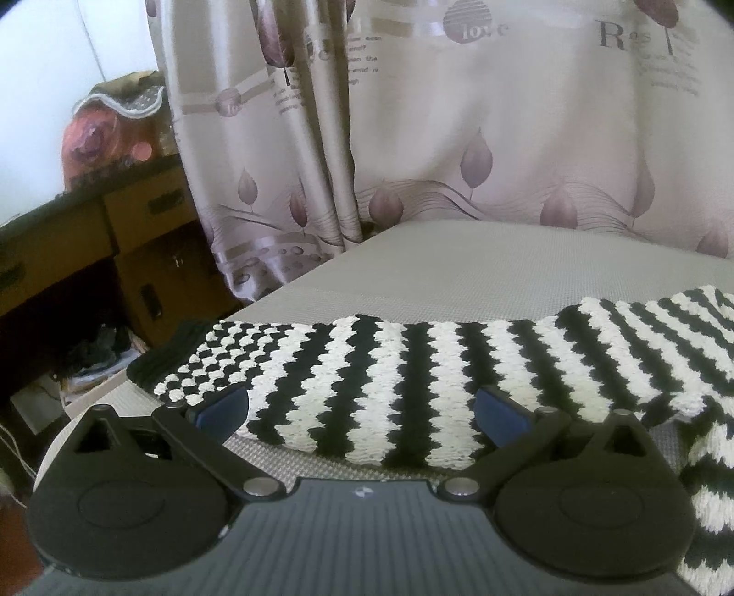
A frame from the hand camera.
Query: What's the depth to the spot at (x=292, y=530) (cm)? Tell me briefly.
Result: It's 4.8 centimeters away.
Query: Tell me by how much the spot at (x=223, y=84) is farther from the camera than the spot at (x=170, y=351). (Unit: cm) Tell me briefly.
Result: I'd say 36.1 centimeters.
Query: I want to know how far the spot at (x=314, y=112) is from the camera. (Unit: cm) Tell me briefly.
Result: Depth: 49.7 centimeters.
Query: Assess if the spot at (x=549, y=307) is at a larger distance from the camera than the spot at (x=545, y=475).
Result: Yes
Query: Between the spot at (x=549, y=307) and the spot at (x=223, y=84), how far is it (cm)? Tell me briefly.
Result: It's about 77.9 centimeters.
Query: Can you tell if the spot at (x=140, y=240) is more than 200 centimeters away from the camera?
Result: No
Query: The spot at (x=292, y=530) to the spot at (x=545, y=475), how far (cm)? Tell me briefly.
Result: Around 5.0 centimeters.
